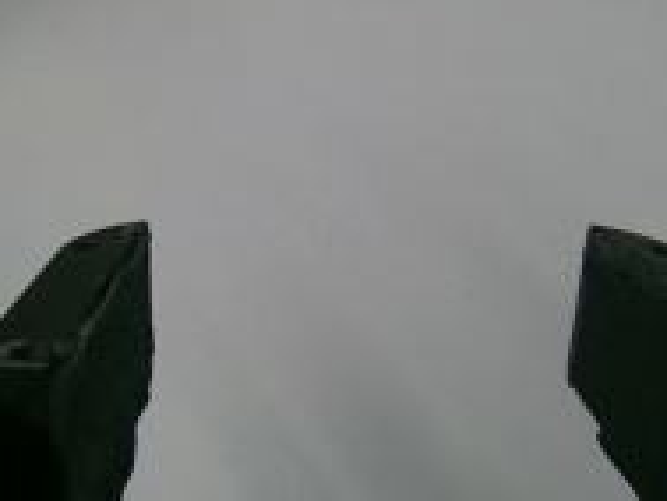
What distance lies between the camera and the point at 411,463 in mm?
180

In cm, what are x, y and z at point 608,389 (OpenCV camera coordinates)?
(3.3, 1.7, 9.6)

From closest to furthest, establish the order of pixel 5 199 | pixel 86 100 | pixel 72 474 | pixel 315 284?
1. pixel 72 474
2. pixel 315 284
3. pixel 5 199
4. pixel 86 100

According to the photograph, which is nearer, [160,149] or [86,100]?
[160,149]

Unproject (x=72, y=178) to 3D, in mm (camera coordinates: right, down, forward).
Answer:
(-88, -24, 251)

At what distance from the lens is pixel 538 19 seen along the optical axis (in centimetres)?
26.3

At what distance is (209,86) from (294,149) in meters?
0.048

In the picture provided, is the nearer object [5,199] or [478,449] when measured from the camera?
[478,449]

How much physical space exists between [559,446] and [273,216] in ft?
0.332

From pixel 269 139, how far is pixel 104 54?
0.088 metres

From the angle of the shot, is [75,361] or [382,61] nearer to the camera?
[75,361]

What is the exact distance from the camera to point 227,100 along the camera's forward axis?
0.858ft

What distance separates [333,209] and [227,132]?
5.2 centimetres

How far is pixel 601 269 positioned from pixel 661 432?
2.1 cm

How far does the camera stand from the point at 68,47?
0.294m

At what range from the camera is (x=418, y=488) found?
0.176 meters

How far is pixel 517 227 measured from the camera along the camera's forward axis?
0.214 meters

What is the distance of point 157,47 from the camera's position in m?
0.285

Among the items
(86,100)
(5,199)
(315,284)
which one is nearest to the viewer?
(315,284)

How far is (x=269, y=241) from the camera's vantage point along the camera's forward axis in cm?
22.4

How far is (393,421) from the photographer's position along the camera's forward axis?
0.611ft

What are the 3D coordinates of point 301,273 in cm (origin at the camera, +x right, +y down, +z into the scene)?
(-0.9, 0.6, 21.5)
